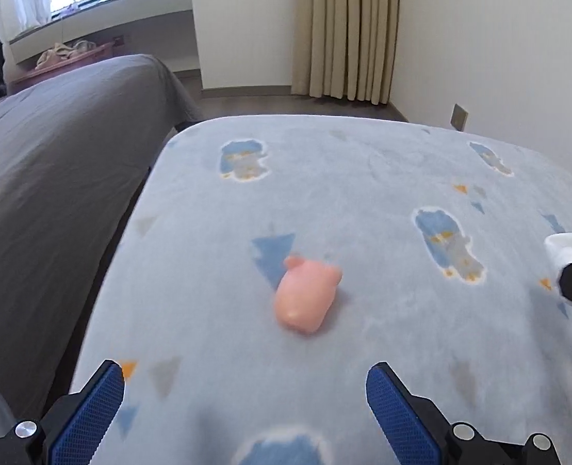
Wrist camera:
At what distance from the camera does the point at [64, 110] appear? Give it in centimeters. 46.3 cm
At what distance from the camera does the point at [458, 153] appear? Give it in centimeters. 37.1 cm
At what distance from the camera does the point at [236, 311] appear? Give it in centimeters. 18.7 cm
